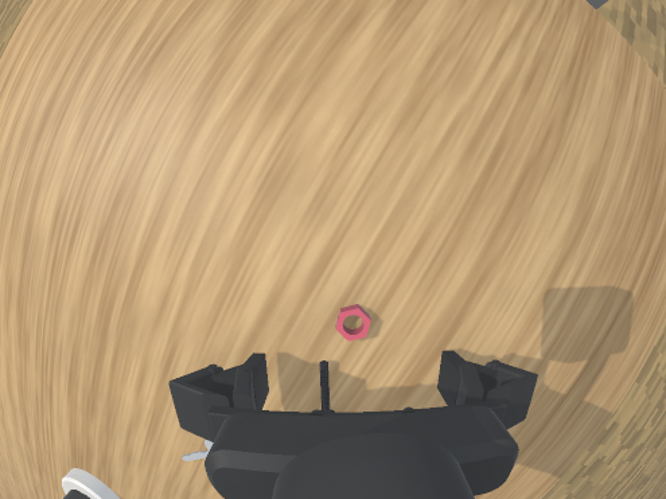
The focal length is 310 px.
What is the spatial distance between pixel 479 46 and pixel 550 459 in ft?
1.001

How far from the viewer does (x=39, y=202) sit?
0.163 meters

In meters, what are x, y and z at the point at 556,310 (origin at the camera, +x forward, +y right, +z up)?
(0.158, 0.139, -0.036)

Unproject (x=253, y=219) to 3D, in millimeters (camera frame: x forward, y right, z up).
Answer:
(159, -41, 16)

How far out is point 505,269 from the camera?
15.7 cm

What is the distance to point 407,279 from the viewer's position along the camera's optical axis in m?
0.159

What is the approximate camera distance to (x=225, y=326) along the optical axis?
165 mm

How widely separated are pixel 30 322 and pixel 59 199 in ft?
0.383

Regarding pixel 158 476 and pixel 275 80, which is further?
pixel 158 476

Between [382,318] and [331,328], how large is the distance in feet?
0.091

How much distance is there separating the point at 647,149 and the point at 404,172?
0.205 m

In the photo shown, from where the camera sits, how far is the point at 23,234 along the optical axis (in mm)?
166

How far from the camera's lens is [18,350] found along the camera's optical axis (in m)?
0.179

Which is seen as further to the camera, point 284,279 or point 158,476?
point 158,476

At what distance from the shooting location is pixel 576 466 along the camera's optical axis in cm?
93.3

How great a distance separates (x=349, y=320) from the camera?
0.162 metres
